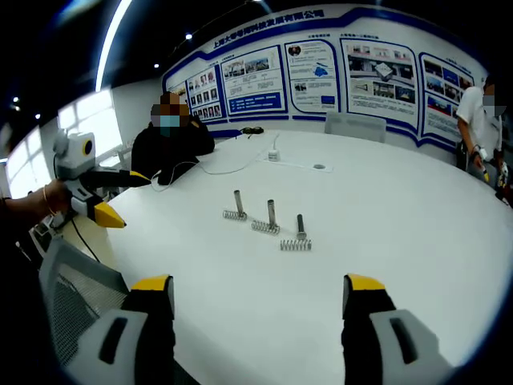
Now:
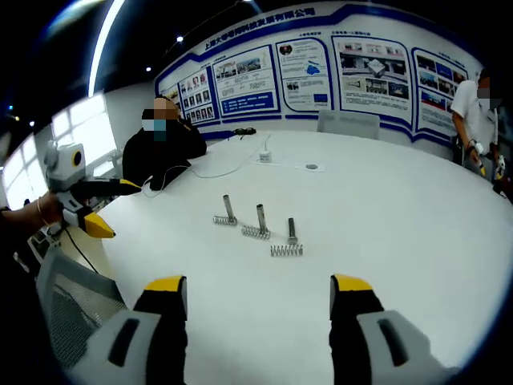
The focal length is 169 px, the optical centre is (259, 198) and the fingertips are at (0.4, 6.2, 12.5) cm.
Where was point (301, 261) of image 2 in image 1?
[310, 256]
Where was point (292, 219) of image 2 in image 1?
[301, 216]
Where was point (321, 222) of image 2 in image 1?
[328, 220]
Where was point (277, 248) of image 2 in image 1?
[287, 242]
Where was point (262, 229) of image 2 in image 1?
[272, 225]
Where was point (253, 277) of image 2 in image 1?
[262, 270]
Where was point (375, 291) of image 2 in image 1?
[387, 290]
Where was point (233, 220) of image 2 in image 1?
[243, 215]
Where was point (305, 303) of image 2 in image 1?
[314, 299]
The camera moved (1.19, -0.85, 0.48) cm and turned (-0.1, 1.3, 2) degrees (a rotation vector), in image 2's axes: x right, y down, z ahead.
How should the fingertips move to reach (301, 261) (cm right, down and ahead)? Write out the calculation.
In image 1: (310, 256)
Lens distortion: small
With the camera's turn undone = (310, 256) rotated by (0.1, -1.3, -2) degrees = (308, 254)
Parallax in x = 308 - 301 = 7 px, too small to triangulate
Depth ≈ 24.2 cm
Right of the camera ≈ 6.5 cm
Down from the camera ≈ 9.7 cm
From the fingertips = (right, down, depth) - fingertips = (6.5, 9.7, 24.2) - (0.4, 6.2, 12.5) = (6.1, 3.5, 11.7) cm
Between the fingers? no
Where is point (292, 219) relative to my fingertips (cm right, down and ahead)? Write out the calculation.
In image 1: (301, 216)
Lens distortion: small
With the camera's turn undone = (301, 216) rotated by (0.1, -1.3, -2) degrees = (298, 214)
Parallax in x = 298 - 292 = 6 px, too small to triangulate
Depth ≈ 31.2 cm
Right of the camera ≈ 6.3 cm
Down from the camera ≈ 4.0 cm
From the fingertips = (right, down, depth) - fingertips = (6.3, 4.0, 31.2) - (0.4, 6.2, 12.5) = (5.9, -2.2, 18.7) cm
Between the fingers? no
